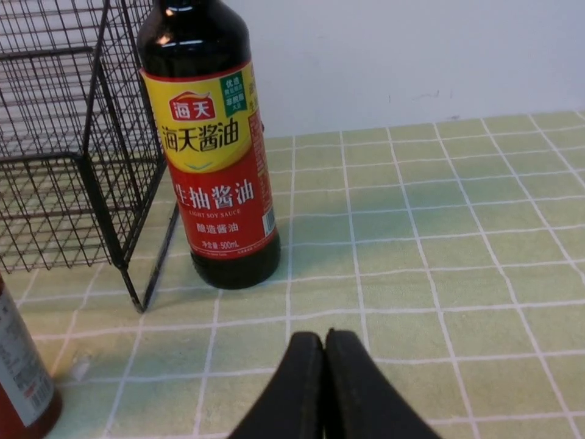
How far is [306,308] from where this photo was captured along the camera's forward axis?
14.25 inches

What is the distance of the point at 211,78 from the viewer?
301 millimetres

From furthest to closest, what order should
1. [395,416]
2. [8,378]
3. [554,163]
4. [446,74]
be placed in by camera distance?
[446,74] → [554,163] → [8,378] → [395,416]

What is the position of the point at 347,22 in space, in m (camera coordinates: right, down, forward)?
(0.052, -0.183, 0.520)

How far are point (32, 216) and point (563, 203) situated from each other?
45.0 centimetres

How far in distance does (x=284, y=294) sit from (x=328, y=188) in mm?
142

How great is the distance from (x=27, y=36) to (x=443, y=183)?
408 mm

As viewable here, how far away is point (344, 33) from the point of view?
0.526m

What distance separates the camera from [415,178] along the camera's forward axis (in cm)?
48.6

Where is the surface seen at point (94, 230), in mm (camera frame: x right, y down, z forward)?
(-167, 9, 472)

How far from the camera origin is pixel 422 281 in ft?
1.215

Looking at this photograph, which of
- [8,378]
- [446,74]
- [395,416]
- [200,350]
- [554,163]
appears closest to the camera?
[395,416]

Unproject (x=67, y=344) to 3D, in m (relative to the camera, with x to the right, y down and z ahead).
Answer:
(-0.145, 0.081, 0.362)

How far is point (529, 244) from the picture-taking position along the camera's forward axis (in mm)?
390

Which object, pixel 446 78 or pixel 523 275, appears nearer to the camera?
pixel 523 275

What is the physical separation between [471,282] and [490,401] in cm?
9.6

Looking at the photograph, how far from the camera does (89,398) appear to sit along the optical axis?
0.323 meters

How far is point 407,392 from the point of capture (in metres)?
0.296

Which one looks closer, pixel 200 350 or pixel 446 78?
pixel 200 350

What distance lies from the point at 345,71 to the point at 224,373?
1.104ft

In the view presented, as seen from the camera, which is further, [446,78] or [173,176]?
[446,78]

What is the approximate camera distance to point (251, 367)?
0.326 meters

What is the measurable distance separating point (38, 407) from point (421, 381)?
0.677ft
